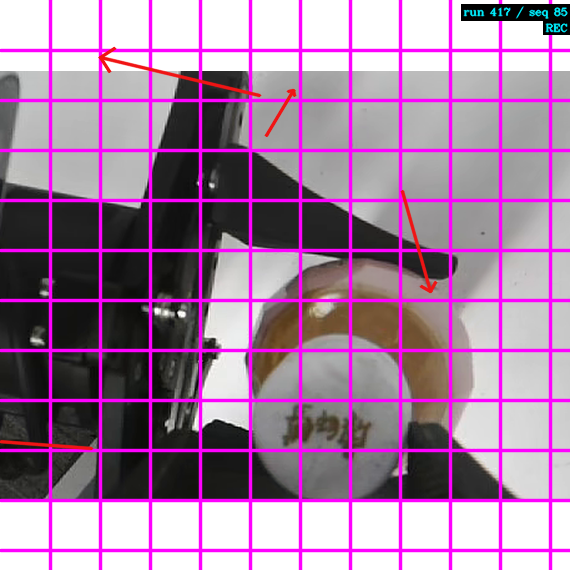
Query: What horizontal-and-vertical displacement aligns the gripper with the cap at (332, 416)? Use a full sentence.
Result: Along its own axes, the gripper should go toward the cap at (332, 416) by 0.005 meters right and 0.015 meters up.
